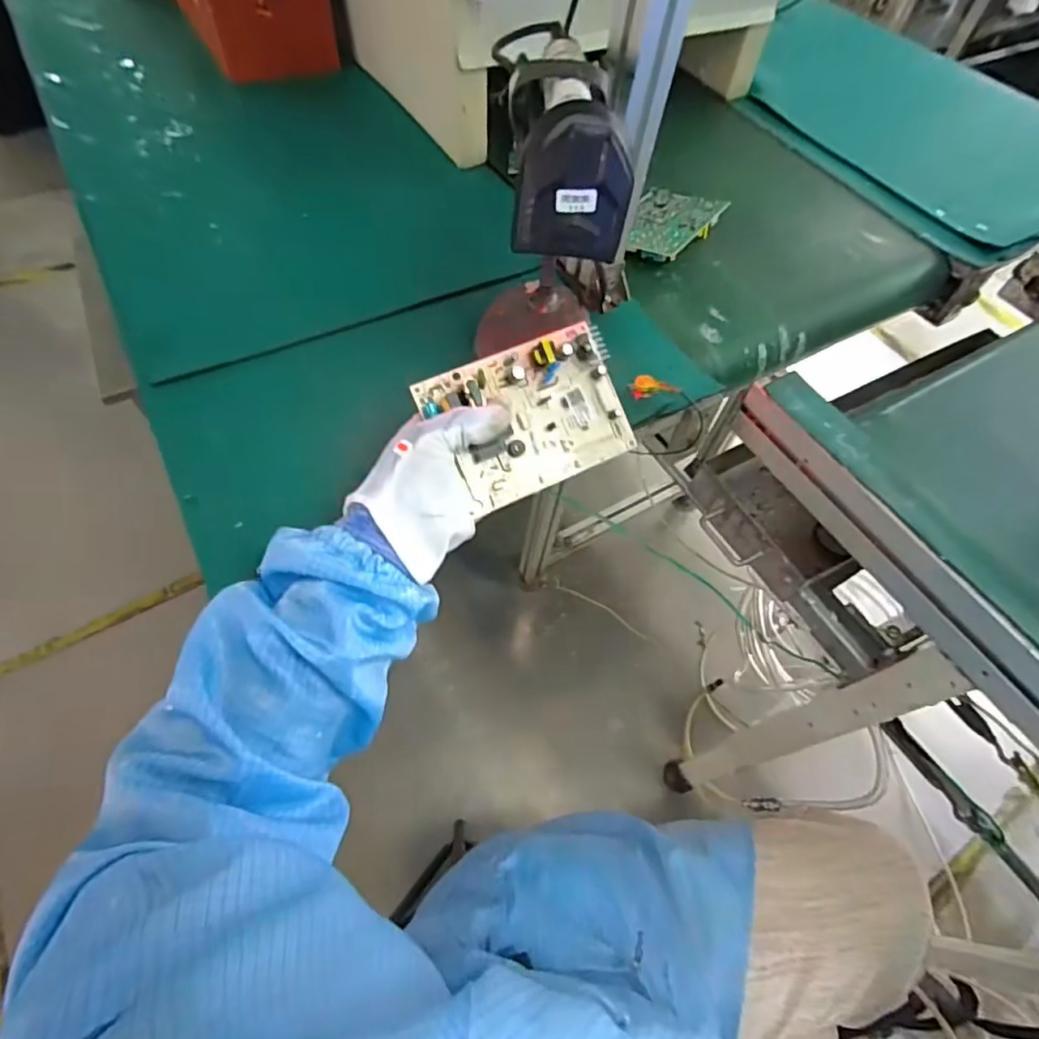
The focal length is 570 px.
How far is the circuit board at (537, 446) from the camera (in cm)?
39.9
